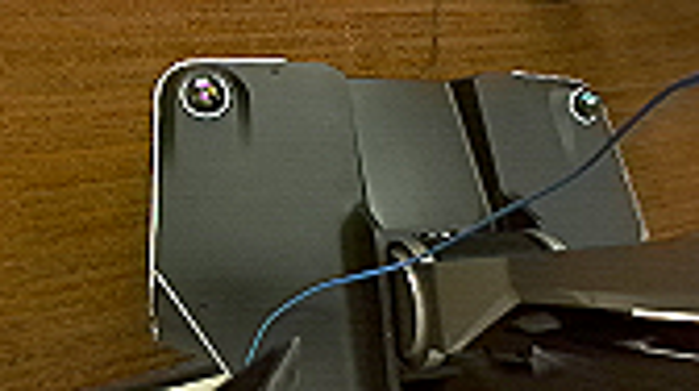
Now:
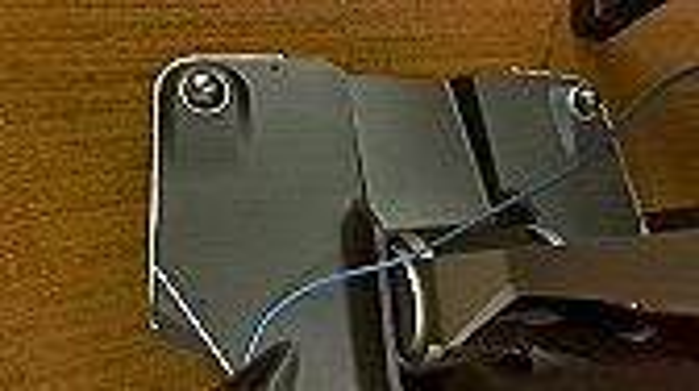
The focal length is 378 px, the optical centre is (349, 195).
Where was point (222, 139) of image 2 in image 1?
[222, 143]
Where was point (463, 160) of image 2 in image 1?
[463, 162]
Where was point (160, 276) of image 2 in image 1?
[160, 280]
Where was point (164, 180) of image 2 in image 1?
[164, 184]
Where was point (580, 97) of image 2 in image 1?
[580, 101]
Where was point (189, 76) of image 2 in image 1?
[189, 81]
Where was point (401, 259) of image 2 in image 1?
[401, 264]
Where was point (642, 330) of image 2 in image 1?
[644, 338]
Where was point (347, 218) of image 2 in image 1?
[347, 222]
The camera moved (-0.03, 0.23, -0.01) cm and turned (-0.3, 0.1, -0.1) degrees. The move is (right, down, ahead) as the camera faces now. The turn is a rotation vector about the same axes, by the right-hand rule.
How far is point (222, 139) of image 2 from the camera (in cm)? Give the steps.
Same point in image 1: (222, 143)
Lens distortion: small
Without the rotation = (222, 143) rotated by (0.3, -0.1, 0.1) degrees = (221, 141)
Disparity in y = 141 - 139 = 2 px, too small to triangulate
Depth by eye ≈ 42.6 cm
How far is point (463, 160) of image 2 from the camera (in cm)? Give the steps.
Same point in image 1: (463, 162)
Lens distortion: small
Without the rotation = (463, 162) rotated by (0.3, -0.1, 0.1) degrees = (462, 160)
Disparity in x = 462 - 463 = -1 px, too small to triangulate
Depth by eye ≈ 54.0 cm
